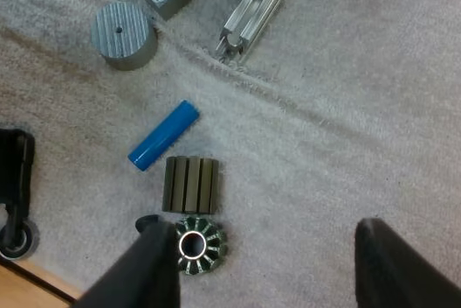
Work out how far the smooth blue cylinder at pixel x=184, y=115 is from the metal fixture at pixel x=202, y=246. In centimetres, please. ~10.5 centimetres.
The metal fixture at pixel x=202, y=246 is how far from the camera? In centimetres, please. ~37.1 centimetres.
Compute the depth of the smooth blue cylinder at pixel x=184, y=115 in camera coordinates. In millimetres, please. ~422 millimetres.
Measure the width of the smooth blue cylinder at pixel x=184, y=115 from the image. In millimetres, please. ~18 millimetres.
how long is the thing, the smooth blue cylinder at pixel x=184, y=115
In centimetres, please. ~6.5 centimetres.
